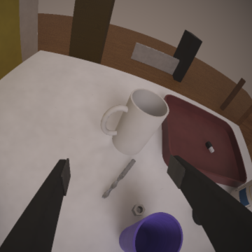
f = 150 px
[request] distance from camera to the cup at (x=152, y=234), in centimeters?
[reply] About 19.9 centimeters.
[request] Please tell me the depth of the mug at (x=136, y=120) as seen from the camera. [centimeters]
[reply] Around 23.9 centimeters.
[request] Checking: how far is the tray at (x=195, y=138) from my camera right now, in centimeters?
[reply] Around 41.5 centimeters.
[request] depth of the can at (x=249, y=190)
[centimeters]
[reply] About 26.7 centimeters from the camera.
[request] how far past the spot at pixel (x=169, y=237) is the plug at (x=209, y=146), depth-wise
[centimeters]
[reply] About 22.8 centimeters further away.
